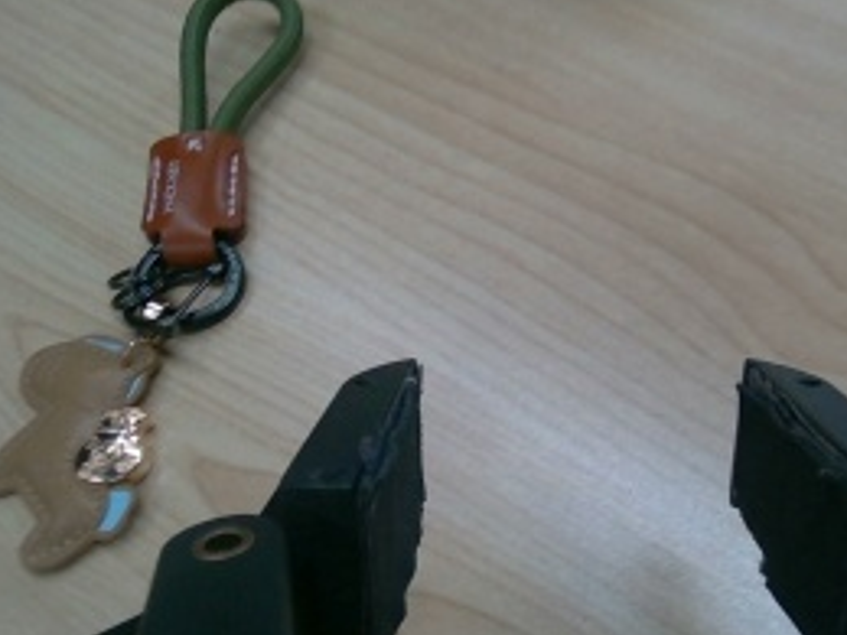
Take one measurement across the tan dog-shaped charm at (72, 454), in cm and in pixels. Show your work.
Real size ≈ 5.6 cm
Edges: (29, 568), (117, 340)
Apparent size = √((117 − 29)² + (568 − 340)²) = 244 px
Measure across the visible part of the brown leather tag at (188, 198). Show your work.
Real size ≈ 2.4 cm
Edges: (148, 198), (242, 198)
Apparent size = 242 − 148 = 94 px
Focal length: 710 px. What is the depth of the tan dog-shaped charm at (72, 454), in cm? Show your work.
Depth = focal length × real size ÷ apparent size = 710 × 5.6 ÷ 244 = 16.3 cm
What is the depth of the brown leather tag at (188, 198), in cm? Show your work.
Depth = focal length × real size ÷ apparent size = 710 × 2.4 ÷ 94 = 18.1 cm
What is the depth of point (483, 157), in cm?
20.0
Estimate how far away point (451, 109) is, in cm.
20.9
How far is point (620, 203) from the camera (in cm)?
18.9
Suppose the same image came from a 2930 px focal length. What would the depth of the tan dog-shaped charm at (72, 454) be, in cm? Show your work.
Depth = focal length × real size ÷ apparent size = 2930 × 5.6 ÷ 244 = 67.2 cm
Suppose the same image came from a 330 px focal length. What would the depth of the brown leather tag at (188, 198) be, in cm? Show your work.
Depth = focal length × real size ÷ apparent size = 330 × 2.4 ÷ 94 = 8.4 cm
